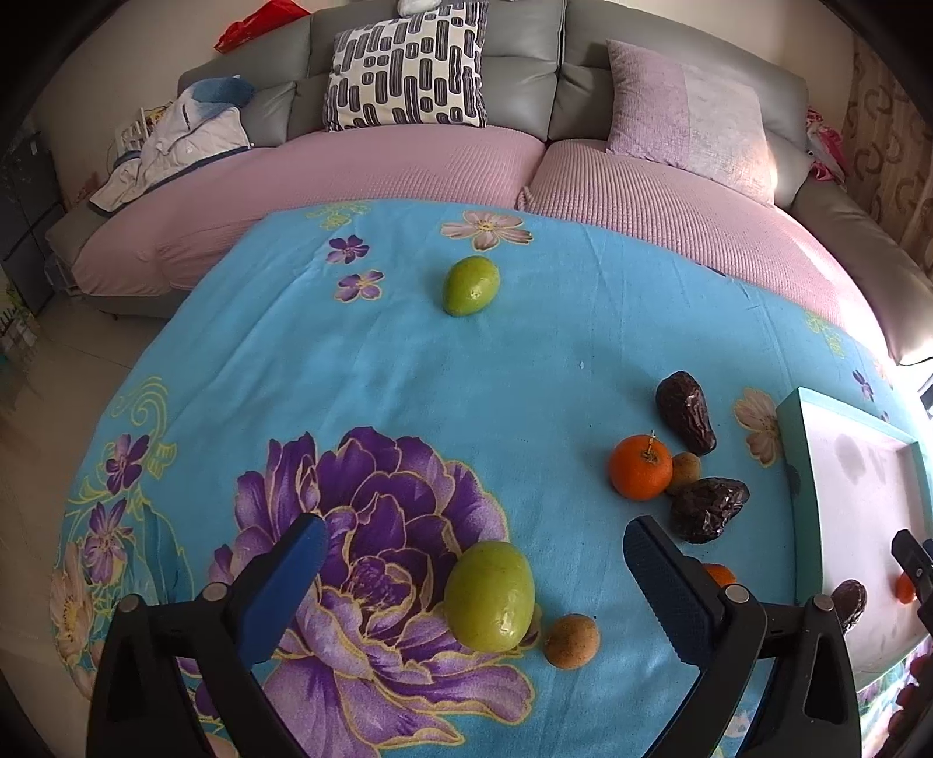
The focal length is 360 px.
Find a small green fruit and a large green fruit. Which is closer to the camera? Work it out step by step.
Small green fruit: pixel (471, 285), depth ≈ 24.1 cm
Large green fruit: pixel (490, 585), depth ≈ 13.1 cm
Comparison: 13.1 < 24.1
Answer: large green fruit
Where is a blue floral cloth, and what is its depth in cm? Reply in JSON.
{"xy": [312, 377], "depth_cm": 21.7}
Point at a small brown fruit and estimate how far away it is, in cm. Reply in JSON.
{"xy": [571, 643], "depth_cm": 12.5}
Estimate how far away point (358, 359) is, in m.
0.227
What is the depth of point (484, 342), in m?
0.240
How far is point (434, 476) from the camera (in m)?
0.184
